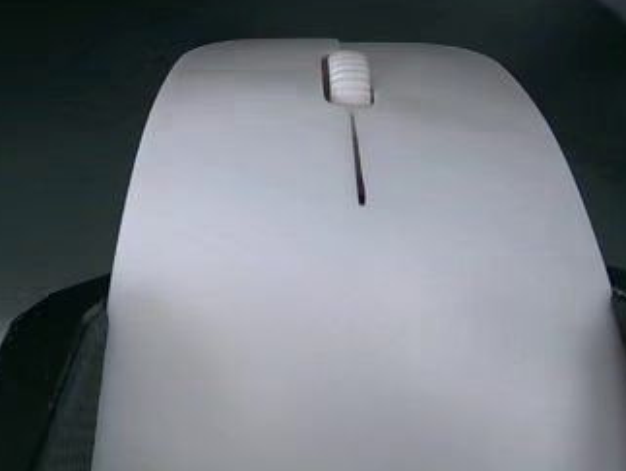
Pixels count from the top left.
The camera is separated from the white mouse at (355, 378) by 7.6 cm.
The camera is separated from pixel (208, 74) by 10.5 cm.
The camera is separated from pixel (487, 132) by 9.8 cm.
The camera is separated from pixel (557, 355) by 7.9 cm.
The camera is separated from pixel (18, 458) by 6.1 cm.
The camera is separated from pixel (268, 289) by 8.0 cm.
